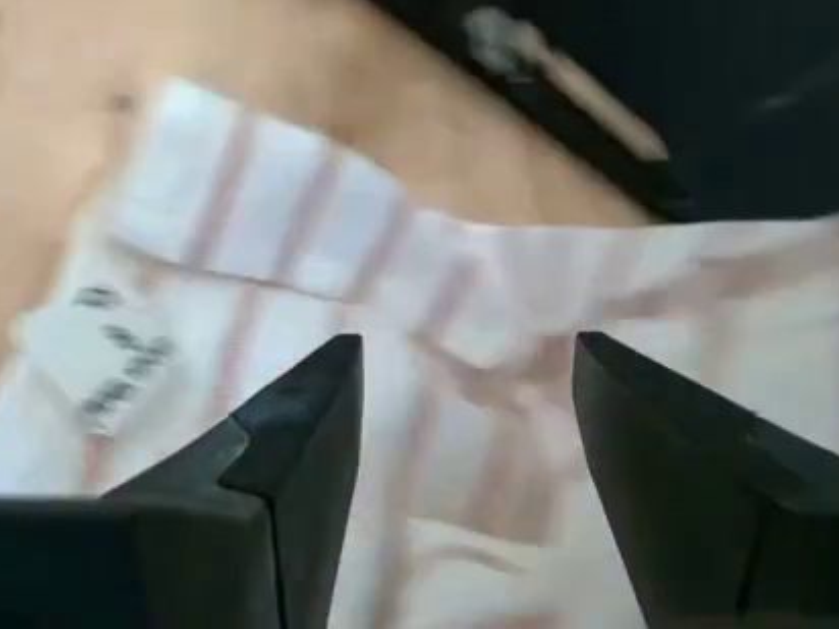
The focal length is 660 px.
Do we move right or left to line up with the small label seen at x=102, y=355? left
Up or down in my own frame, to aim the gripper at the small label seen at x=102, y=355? down
